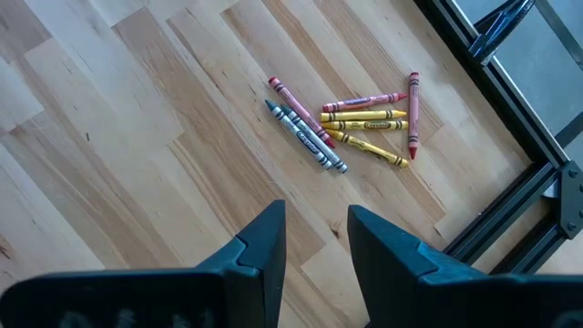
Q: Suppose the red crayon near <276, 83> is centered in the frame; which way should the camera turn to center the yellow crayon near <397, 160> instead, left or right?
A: right
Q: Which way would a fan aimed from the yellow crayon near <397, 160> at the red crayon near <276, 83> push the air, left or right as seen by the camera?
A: left
